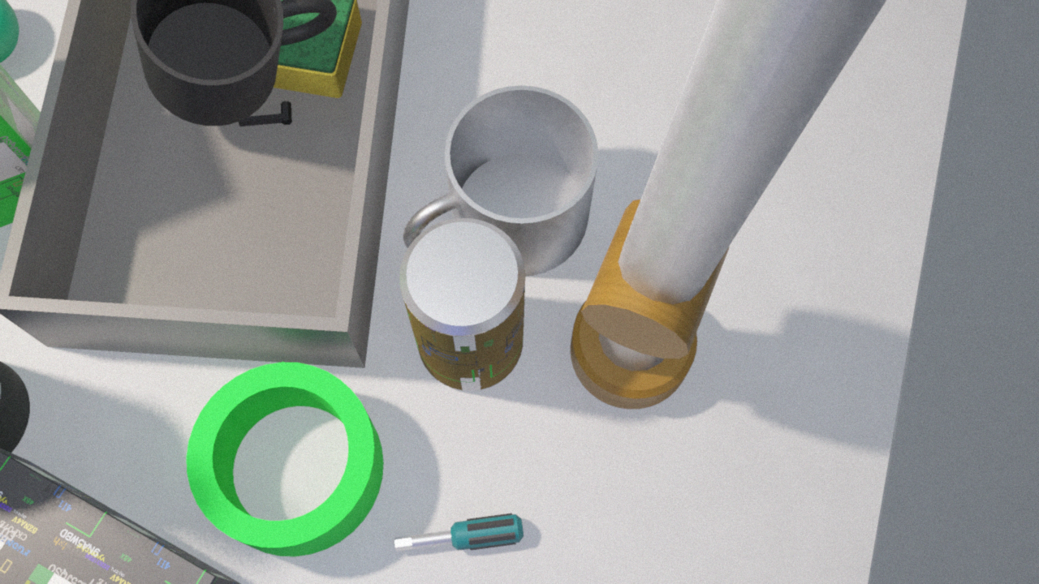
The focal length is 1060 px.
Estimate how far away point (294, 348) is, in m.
0.631
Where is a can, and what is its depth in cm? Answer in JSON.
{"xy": [465, 302], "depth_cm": 54.9}
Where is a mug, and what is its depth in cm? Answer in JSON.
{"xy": [218, 52], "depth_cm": 67.7}
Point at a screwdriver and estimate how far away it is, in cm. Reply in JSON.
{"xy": [469, 534], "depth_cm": 61.2}
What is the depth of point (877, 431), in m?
0.651
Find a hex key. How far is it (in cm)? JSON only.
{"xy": [270, 118], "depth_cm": 71.1}
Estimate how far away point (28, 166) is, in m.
0.625
